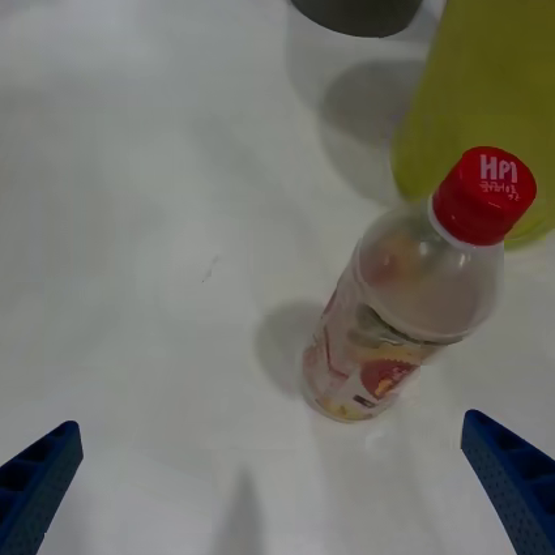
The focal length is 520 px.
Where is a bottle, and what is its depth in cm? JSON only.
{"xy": [410, 286], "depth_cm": 20.8}
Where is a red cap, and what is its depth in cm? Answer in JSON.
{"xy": [486, 193], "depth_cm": 17.5}
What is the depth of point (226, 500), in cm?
30.7
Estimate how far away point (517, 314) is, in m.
0.406
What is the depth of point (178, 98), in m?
0.470
